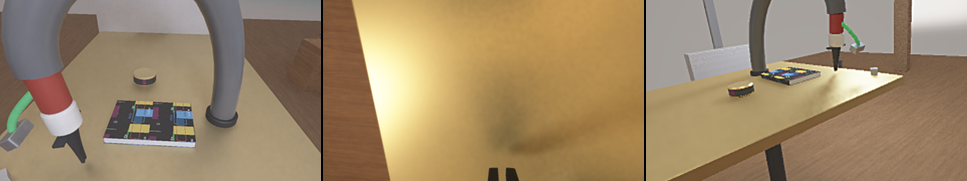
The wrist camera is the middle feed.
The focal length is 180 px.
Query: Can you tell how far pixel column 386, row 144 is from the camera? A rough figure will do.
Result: Its depth is about 123 millimeters.
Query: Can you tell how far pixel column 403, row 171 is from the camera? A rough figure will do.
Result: Its depth is about 135 millimeters.
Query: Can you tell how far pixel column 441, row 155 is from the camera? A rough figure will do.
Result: Its depth is about 125 millimeters.
